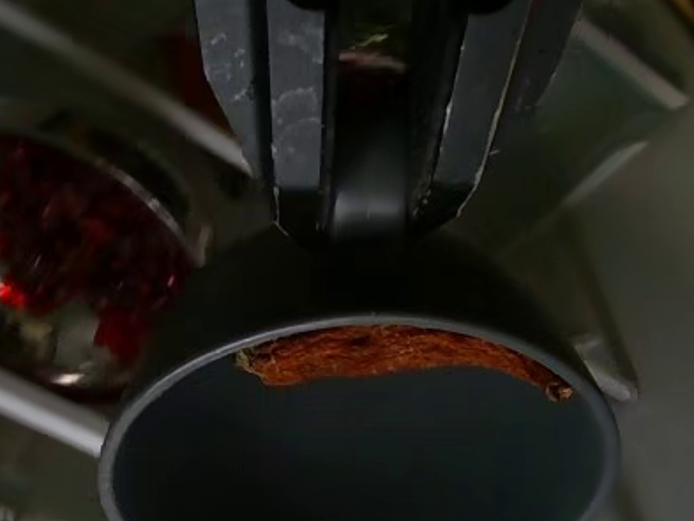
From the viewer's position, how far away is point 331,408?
0.194 meters

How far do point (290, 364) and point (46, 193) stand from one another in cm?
23.2

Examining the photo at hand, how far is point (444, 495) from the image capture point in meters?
0.178

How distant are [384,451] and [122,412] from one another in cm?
9.3

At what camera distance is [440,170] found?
0.082 meters

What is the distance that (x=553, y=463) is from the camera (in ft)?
0.501

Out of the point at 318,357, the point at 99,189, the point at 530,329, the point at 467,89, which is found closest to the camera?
the point at 467,89

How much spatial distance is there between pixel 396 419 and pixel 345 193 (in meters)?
0.111

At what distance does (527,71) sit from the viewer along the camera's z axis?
2.87 inches

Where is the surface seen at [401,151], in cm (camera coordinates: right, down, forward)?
(0.7, -1.4, 9.3)

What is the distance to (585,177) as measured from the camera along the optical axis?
59.4 centimetres

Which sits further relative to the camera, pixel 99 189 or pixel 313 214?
pixel 99 189

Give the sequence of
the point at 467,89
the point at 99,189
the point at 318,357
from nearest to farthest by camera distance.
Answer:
the point at 467,89, the point at 318,357, the point at 99,189

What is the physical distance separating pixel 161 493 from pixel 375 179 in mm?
102

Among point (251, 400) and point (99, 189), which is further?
point (99, 189)

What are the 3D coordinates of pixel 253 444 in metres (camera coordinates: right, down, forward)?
(-0.026, 0.050, 0.186)

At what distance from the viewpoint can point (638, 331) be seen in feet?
1.539

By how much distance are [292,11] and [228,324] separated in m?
0.051

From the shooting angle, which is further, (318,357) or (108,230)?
(108,230)

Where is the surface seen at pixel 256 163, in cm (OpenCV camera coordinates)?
(-1.1, -1.1, 8.3)

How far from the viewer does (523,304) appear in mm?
117

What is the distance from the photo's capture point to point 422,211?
91 mm

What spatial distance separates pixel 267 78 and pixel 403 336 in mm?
78
